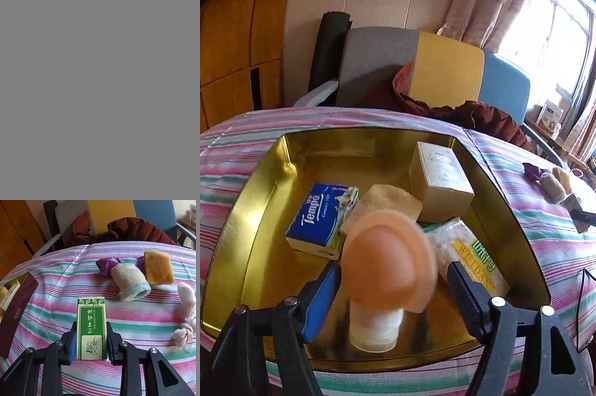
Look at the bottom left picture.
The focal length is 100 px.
Not the length, the width: how wide is the green essential oil box @ <91, 329>? (Unit: inches) Answer in a sentence.
Answer:
The true width of the green essential oil box @ <91, 329> is 1.2 inches.
Let me know the depth of the yellow sponge @ <158, 269>. (Unit: inches) Answer in a sentence.
Answer:
The yellow sponge @ <158, 269> lies at roughly 5.7 inches from the camera.
What depth does the camera see the rolled sock @ <130, 283> at? (Unit: inches) Answer in a sentence.
Answer:
The camera is separated from the rolled sock @ <130, 283> by 5.9 inches.
